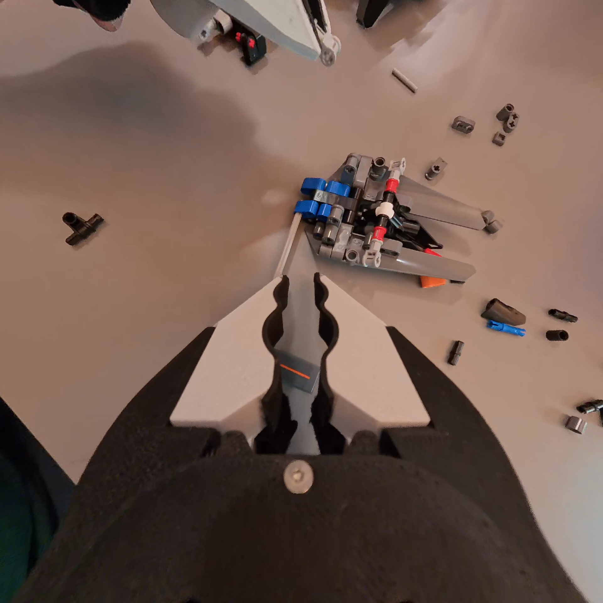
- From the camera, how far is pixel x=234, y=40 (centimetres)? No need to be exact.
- 19 centimetres.
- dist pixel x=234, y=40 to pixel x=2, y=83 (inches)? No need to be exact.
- 6 inches.
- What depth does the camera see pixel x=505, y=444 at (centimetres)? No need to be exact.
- 16 centimetres.
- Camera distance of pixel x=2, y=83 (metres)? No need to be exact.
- 0.17 metres.
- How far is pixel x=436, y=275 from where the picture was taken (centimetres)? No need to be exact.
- 15 centimetres.
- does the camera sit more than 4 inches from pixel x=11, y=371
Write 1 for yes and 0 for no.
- 1
